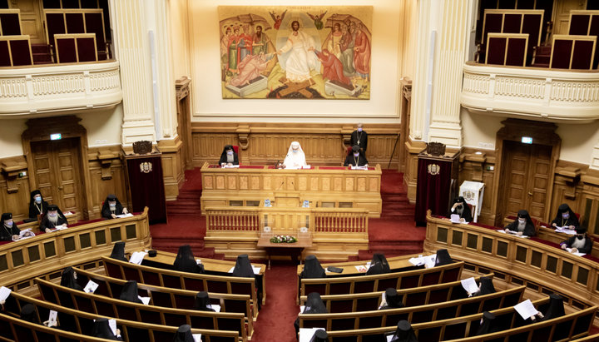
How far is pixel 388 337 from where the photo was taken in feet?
27.1

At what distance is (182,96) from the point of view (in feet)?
53.4

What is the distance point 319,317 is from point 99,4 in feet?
35.5

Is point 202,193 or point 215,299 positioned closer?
point 215,299

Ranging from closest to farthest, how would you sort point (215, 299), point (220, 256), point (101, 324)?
point (101, 324), point (215, 299), point (220, 256)

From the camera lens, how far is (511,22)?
13.7 m

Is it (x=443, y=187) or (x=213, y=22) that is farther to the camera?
(x=213, y=22)

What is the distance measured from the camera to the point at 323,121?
17.5m

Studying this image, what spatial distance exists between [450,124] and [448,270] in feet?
15.4

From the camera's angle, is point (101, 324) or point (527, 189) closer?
point (101, 324)

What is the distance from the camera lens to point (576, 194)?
12641mm

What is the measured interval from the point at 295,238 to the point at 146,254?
128 inches

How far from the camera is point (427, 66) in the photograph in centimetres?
1417

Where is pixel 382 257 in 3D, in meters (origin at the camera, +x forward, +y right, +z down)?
(10.56, 1.56, 1.63)

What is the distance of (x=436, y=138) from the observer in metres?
14.2

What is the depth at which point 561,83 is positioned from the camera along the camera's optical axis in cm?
1190

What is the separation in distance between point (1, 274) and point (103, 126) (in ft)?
15.7

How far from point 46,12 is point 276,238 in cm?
809

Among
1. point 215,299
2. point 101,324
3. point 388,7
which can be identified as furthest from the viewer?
point 388,7

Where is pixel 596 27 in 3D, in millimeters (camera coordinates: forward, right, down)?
(12430, 6583, -3195)

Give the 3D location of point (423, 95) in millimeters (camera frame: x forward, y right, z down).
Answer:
(14602, 3221, -1974)

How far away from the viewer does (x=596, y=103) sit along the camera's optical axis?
11742 millimetres

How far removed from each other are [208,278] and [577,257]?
6.82 meters
